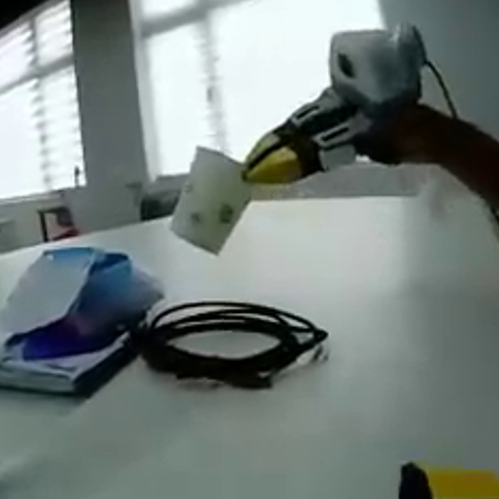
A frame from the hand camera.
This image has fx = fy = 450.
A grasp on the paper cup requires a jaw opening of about 5.7 centimeters.
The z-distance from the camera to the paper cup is 39.5 centimeters.
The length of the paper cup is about 8.2 centimeters.
